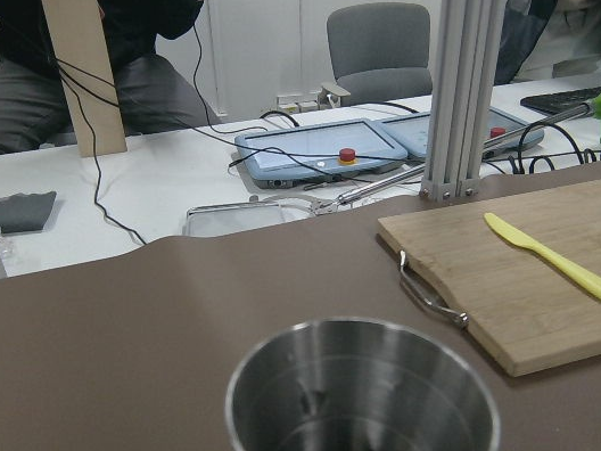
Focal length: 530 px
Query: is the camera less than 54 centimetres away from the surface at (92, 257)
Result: Nope
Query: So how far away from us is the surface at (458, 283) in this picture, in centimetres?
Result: 47.8 centimetres, roughly.
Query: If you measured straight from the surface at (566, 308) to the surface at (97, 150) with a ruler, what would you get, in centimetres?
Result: They're about 93.4 centimetres apart.
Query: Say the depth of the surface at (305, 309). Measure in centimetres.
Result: Around 47.2 centimetres.
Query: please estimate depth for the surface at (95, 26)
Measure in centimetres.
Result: Looks like 99.4 centimetres.
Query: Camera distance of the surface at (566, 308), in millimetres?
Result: Approximately 445 millimetres.
